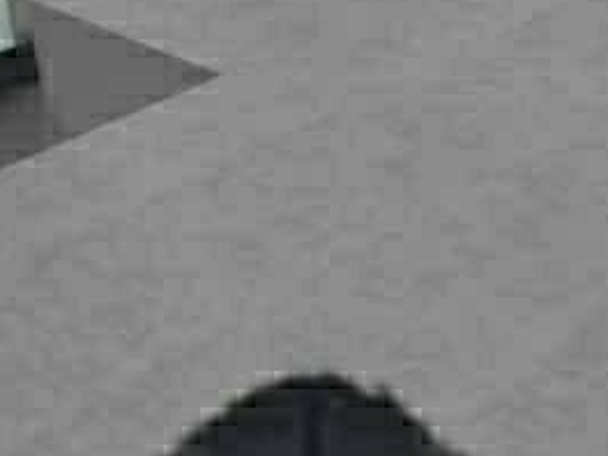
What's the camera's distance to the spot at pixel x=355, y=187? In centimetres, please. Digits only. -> 268
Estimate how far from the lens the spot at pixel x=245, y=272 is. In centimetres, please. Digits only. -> 245
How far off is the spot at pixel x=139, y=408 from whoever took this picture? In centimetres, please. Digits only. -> 213
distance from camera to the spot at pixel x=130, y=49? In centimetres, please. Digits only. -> 328
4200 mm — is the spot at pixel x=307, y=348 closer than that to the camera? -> Yes
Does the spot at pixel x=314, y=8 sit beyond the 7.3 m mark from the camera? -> No
